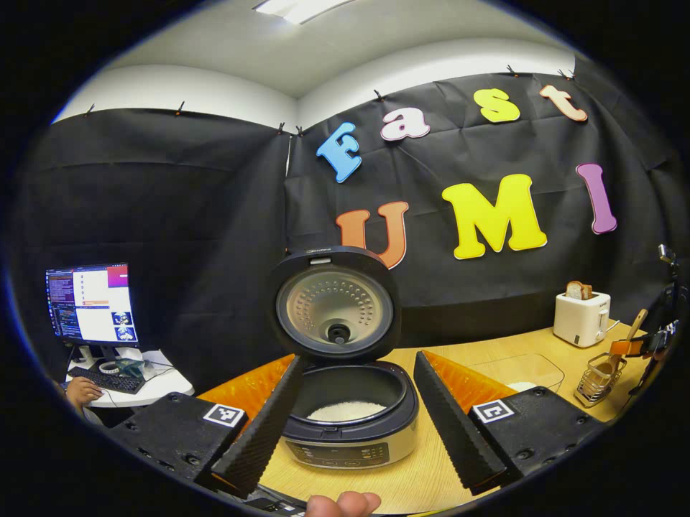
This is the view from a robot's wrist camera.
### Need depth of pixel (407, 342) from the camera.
Maybe 761 mm.

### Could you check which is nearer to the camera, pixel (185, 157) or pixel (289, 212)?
I'd say pixel (185, 157).

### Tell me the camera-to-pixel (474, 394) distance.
Estimated at 75 mm.

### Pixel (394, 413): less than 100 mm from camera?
no

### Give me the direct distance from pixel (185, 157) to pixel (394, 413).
roughly 1142 mm

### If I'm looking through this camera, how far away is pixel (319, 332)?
365 mm from the camera.

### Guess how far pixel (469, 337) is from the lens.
The camera is 661 mm from pixel (469, 337).

